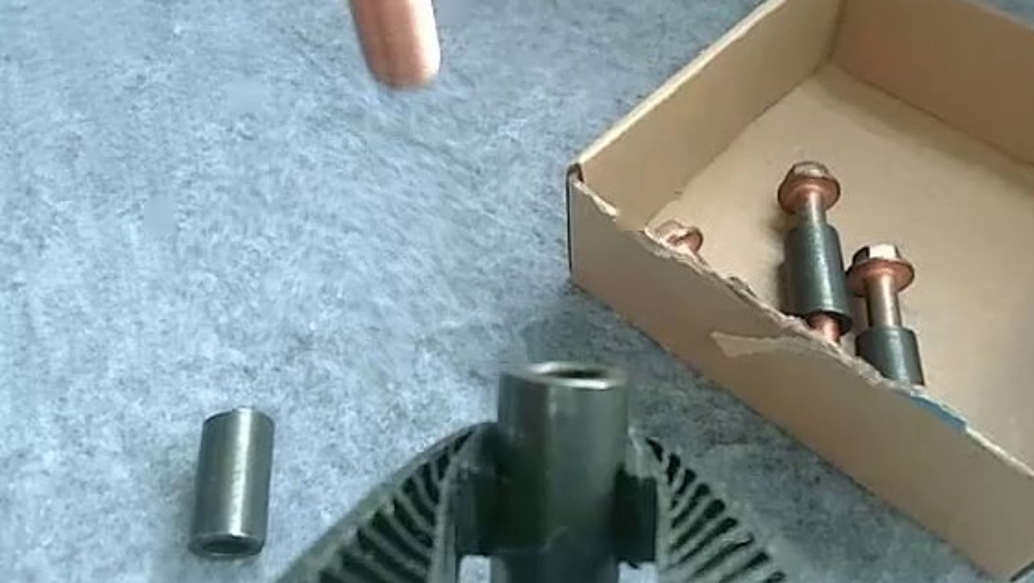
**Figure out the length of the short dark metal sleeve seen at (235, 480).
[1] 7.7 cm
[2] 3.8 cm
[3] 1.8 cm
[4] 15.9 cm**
2

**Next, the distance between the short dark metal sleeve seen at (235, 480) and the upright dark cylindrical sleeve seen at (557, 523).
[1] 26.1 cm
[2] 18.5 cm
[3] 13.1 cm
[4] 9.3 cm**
3

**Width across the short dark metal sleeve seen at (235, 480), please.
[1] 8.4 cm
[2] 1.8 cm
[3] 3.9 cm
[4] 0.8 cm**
2

